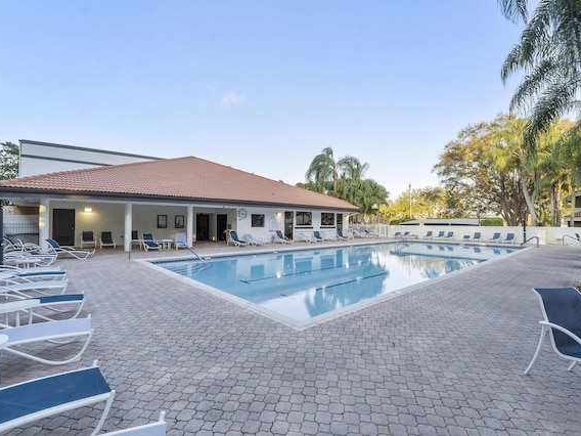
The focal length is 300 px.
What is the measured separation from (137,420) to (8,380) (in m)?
1.84

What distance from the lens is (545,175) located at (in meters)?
24.7

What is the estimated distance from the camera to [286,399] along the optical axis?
293 cm

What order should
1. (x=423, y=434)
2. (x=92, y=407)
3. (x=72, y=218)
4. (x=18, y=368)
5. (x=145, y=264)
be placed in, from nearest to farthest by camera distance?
(x=423, y=434), (x=92, y=407), (x=18, y=368), (x=145, y=264), (x=72, y=218)

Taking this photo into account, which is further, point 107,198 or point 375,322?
point 107,198

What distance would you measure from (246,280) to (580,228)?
997 inches

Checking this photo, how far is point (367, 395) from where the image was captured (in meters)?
2.99

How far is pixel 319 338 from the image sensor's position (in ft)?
14.7

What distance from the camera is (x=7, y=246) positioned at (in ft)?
43.2

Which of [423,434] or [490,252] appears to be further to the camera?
[490,252]

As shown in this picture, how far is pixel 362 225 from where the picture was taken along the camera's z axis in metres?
29.8

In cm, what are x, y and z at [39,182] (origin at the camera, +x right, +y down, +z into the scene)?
(-1076, -152, 1353)

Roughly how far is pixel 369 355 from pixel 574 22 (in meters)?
11.3

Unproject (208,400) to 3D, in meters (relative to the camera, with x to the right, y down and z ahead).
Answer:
(-0.78, 1.75, 2.94)

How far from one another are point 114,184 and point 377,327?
14.9 m

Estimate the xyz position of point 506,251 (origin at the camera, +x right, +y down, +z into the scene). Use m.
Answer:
(14.16, 2.17, 19.12)

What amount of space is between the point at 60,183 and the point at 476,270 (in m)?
17.5

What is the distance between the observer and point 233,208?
20063mm

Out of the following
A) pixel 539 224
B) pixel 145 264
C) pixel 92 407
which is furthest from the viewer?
pixel 539 224

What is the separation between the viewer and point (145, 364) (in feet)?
12.1

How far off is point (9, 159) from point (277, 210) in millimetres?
37077

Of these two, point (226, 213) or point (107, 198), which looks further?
point (226, 213)

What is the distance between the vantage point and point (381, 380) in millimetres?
3270
